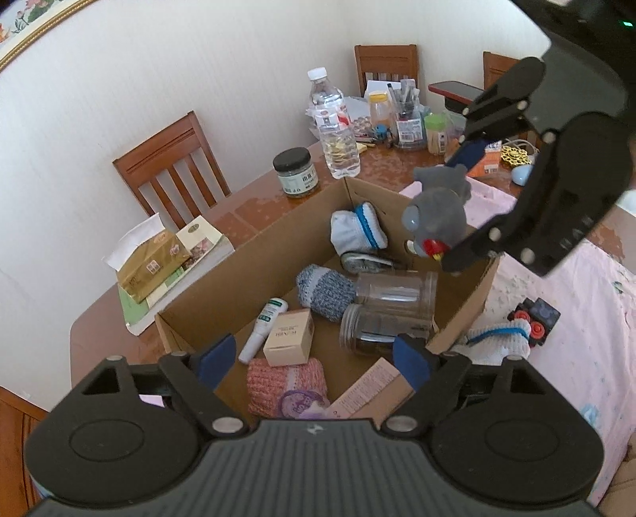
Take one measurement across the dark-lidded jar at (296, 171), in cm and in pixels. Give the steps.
Actual size: about 6.8 cm
Edge pixels: (279, 179), (313, 165)
Size in pixels = sqrt((313 - 279)^2 + (179 - 165)^2) = 37 px
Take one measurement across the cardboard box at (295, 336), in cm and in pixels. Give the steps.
Actual size: about 5.0 cm
Edge pixels: (267, 339), (313, 335)
Size in pixels = sqrt((313 - 267)^2 + (339 - 335)^2) = 46 px
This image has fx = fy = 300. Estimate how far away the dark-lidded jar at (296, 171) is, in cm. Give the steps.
Distance = focal length * actual size / size in pixels = 300 * 6.8 / 37 = 55.1 cm
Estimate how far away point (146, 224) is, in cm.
44.9
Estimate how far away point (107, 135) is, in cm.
85.5
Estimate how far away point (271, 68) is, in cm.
111.0
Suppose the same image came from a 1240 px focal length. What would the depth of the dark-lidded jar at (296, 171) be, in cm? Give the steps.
Distance = focal length * actual size / size in pixels = 1240 * 6.8 / 37 = 227.9 cm
